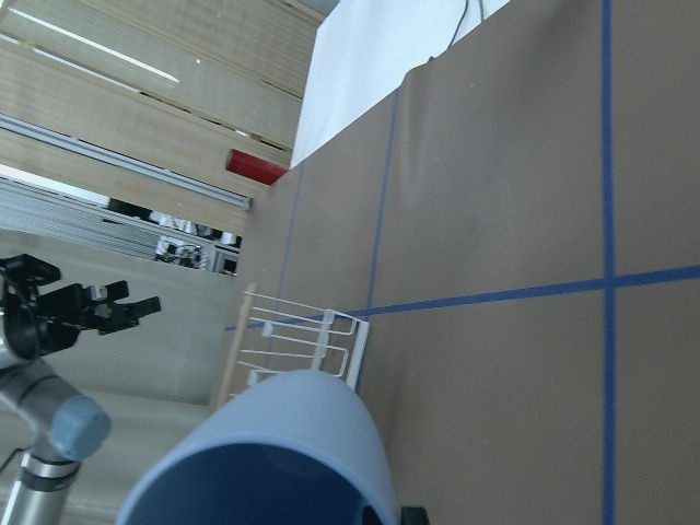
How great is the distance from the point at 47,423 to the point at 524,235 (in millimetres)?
658

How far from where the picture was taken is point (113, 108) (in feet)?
5.834

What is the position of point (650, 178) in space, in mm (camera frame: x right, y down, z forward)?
(253, -69, 425)

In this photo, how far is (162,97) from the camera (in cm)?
186.2

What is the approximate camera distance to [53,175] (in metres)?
1.776

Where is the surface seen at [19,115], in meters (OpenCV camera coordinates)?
(-1.109, -0.487, 1.683)

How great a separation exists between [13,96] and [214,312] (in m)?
1.004

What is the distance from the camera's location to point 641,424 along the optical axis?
0.378 m

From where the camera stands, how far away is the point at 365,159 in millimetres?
925

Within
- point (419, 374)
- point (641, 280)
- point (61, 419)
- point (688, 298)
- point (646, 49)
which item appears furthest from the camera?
point (61, 419)

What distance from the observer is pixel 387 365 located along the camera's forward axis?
0.697 meters

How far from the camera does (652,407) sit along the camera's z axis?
1.231 ft

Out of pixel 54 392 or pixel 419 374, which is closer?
pixel 419 374

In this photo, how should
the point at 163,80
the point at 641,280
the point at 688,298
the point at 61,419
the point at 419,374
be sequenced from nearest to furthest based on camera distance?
the point at 688,298, the point at 641,280, the point at 419,374, the point at 61,419, the point at 163,80

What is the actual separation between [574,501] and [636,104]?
34.9 centimetres

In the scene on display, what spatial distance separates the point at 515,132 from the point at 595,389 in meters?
0.308

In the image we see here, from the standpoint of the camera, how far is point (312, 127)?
1509mm

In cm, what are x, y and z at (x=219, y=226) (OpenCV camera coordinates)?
(-53.2, -13.7, 205.1)

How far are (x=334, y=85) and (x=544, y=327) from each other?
1.117 m

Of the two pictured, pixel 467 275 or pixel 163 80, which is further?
pixel 163 80

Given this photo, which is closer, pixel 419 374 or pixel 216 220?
pixel 419 374

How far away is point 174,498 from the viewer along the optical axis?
159mm

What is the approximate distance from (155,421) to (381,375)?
4.459 ft
